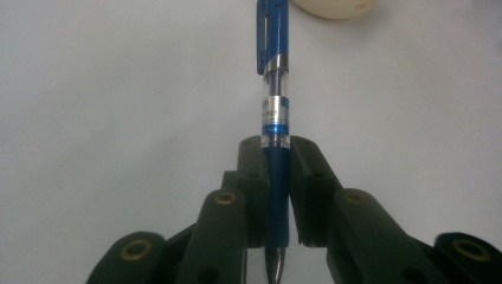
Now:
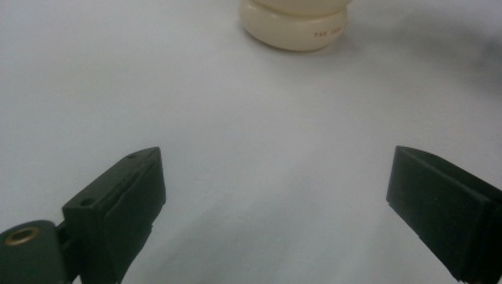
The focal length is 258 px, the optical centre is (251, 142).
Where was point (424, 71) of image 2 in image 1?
[440, 43]
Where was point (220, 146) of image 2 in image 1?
hidden
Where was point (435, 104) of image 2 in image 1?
[447, 79]
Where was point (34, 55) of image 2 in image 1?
[81, 20]
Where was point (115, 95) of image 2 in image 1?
[178, 69]
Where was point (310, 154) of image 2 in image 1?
[352, 127]
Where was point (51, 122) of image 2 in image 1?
[130, 99]
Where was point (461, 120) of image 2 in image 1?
[465, 94]
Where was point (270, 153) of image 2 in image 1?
[322, 127]
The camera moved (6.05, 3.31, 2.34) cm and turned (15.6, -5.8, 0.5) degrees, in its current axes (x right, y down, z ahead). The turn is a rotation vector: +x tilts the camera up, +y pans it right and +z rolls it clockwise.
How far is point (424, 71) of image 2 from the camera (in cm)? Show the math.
Same point in image 1: (440, 43)
Lens distortion: small
Corrected for the turn = (440, 43) rotated by (-15.6, 5.8, -0.5) degrees = (468, 111)
Disparity in x = 468 − 424 = 44 px
Pixels from centre = 468 − 251 = 217 px
Depth = (focal length × move right − pixels from centre × move ahead) / disparity = (258 × 6.05 − 217 × 2.34) / 44 = (1560.9 − 507.78) / 44 = 1053.12 / 44 = 23.9 cm
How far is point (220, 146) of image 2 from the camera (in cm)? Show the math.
Same point in image 1: hidden, so can't triangulate
Depth ≈ 15.9 cm
